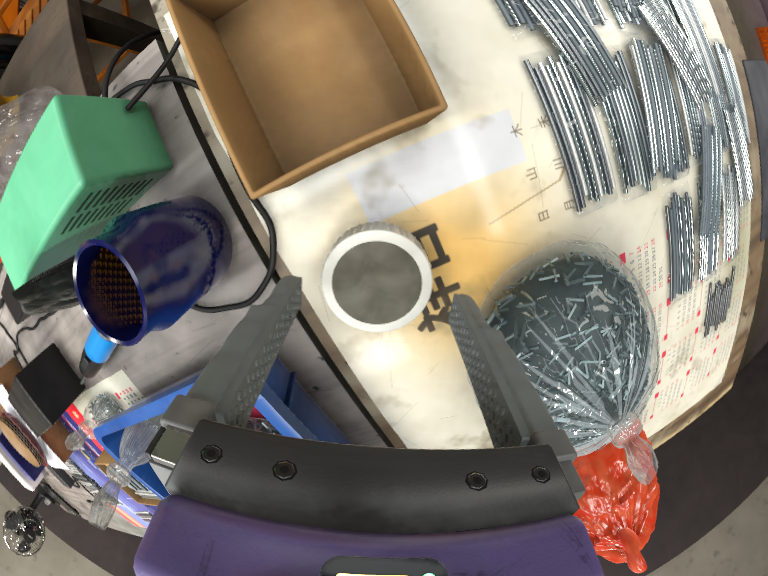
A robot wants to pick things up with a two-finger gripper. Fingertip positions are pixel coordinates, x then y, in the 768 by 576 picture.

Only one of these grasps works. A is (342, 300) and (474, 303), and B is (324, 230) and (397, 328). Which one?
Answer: B

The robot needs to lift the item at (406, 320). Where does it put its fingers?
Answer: [[308, 271], [446, 275]]

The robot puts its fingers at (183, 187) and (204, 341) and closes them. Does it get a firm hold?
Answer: No

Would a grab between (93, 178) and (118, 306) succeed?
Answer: No

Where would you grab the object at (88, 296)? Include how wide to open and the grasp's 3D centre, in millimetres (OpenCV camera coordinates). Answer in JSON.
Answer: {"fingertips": [[110, 201], [179, 340]], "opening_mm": 90, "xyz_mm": [-134, -8, 138]}

